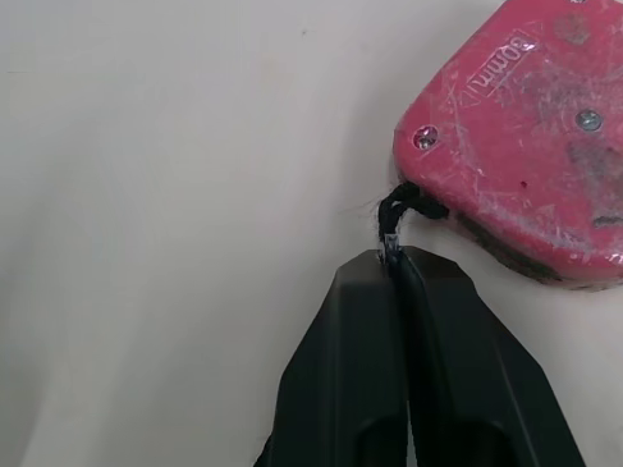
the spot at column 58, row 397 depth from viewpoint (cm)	11.3
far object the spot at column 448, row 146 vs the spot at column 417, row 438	spot at column 448, row 146
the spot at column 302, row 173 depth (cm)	12.7
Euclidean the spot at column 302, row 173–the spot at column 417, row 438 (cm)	7.4
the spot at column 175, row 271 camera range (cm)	12.1
